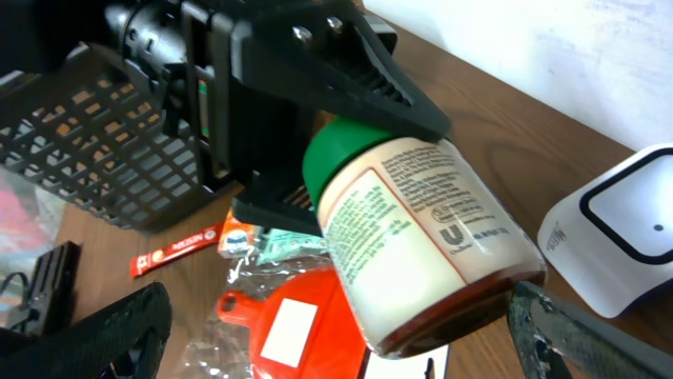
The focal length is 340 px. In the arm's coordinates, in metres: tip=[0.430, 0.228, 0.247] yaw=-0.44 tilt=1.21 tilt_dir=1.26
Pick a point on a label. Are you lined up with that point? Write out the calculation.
Label: at (292, 321)
Spot straight below the gripper: (355, 342)
Offset right in the image: about -0.125 m
Offset up in the image: about 0.103 m
Image right, in the arm's axes = (cos(yaw), sin(yaw)) = (cos(-0.44), sin(-0.44)) = (0.905, -0.426)
Image up, in the arm's axes = (-sin(yaw), cos(yaw)) = (0.426, 0.905)
Move = offset right * image right + offset up * image up = -0.125 * (0.905, -0.426) + 0.103 * (0.426, 0.905) = (-0.069, 0.146) m
Goal = tip + move = (0.430, 0.228) + (-0.069, 0.146) = (0.361, 0.374) m
Distance to move = sqrt((-0.069)^2 + 0.146^2) = 0.161 m
Lined up (within 0.02 m)? 0.161 >= 0.02, so no
